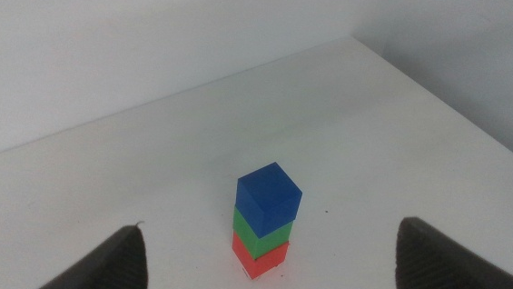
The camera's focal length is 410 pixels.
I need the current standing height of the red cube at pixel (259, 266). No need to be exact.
about 4 cm
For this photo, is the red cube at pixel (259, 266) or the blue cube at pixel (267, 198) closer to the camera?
the blue cube
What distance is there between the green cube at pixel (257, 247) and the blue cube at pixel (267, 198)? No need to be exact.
about 7 cm
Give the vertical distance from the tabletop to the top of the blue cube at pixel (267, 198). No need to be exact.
about 14 cm
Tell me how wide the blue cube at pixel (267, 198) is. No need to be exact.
about 7 cm
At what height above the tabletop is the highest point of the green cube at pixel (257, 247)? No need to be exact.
about 9 cm
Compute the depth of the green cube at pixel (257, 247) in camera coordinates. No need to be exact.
about 46 cm
